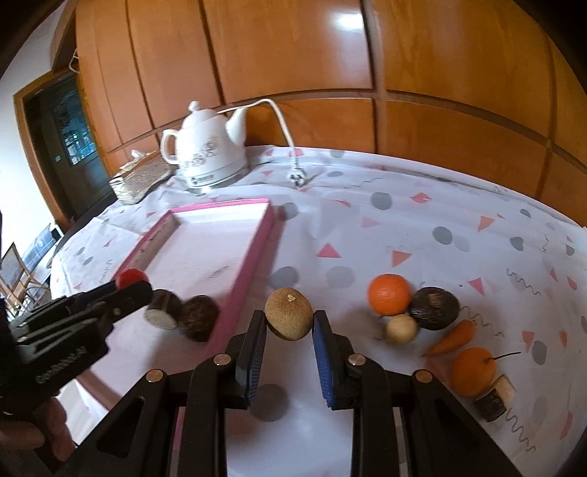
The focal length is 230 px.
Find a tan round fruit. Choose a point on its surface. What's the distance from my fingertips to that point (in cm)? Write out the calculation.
Where the fingertips would meet: pixel (290, 318), depth ≈ 12.9 cm
Tan round fruit: pixel (289, 319), depth ≈ 10.6 cm
Ahead = object depth − fingertip depth = 10.6 − 12.9 = -2.3 cm
Right of the fingertips ≈ -0.1 cm
Down from the fingertips ≈ -0.6 cm
Total distance = √(ahead² + right² + down²) = √((-2.3)² + (-0.1)² + (-0.6)²) = 2.4 cm
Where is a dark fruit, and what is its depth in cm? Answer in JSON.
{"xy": [435, 308], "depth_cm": 15.2}
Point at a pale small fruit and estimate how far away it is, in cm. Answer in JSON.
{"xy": [401, 328], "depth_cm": 15.1}
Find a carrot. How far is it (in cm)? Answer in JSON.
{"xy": [449, 339], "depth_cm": 14.1}
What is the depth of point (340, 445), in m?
0.108
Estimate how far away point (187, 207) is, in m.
0.328
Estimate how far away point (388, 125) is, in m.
0.346
